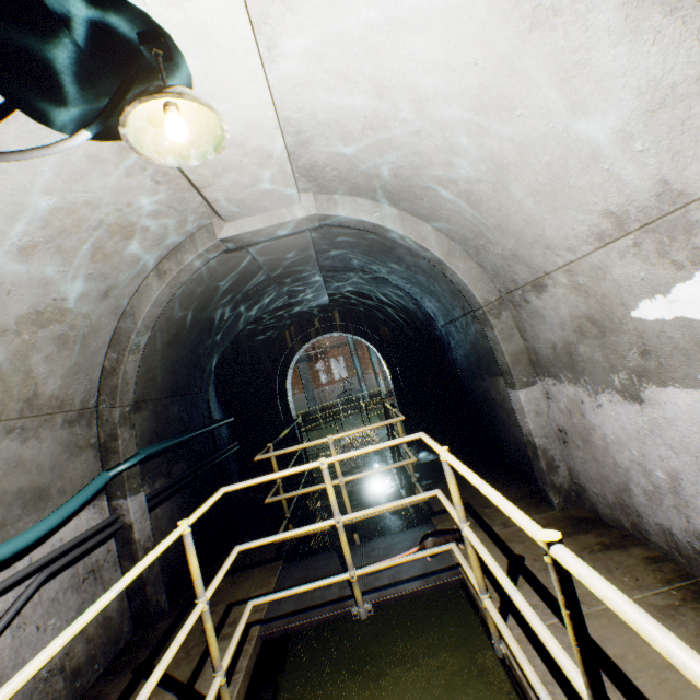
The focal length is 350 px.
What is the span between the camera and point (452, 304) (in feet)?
16.4

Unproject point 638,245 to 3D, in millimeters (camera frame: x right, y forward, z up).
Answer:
(1624, 1972, 588)

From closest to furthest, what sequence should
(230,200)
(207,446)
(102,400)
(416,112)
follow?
(416,112)
(230,200)
(102,400)
(207,446)

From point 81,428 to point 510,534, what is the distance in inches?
167

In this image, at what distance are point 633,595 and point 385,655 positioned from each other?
98.3 inches

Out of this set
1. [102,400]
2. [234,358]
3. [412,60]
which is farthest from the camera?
[234,358]

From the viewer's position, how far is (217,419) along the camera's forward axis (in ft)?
21.6

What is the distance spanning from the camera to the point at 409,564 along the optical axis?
334 cm

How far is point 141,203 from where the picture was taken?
2.94m

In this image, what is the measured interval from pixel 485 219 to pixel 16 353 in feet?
12.8

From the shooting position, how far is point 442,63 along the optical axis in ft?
6.43

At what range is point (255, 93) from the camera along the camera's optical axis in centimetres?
220

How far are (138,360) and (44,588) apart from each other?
2.07 meters

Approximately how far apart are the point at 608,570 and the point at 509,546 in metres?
0.78

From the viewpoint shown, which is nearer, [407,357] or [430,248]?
[430,248]

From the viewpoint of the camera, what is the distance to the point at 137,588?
11.4ft

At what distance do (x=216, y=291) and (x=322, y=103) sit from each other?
337 centimetres

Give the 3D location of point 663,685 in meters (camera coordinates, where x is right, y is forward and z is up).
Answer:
(1.55, 1.74, -1.66)

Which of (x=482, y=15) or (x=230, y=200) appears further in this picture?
(x=230, y=200)

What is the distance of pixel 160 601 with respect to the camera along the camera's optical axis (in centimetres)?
360

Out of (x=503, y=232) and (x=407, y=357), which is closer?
(x=503, y=232)

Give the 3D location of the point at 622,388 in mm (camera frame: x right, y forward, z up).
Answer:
(1943, 2492, -276)

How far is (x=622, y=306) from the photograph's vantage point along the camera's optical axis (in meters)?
2.25
